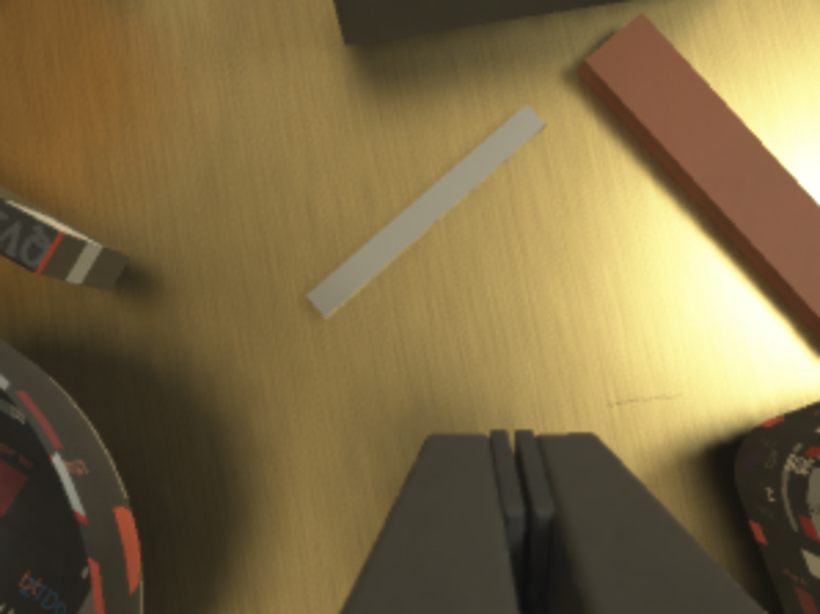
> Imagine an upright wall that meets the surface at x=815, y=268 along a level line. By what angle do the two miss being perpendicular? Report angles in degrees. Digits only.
0
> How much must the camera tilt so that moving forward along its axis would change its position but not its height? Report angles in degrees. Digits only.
86
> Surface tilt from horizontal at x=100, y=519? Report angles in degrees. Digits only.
89
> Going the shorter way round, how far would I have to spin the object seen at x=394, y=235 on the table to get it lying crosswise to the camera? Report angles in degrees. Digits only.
41
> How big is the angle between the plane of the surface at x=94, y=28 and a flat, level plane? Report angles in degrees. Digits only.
0
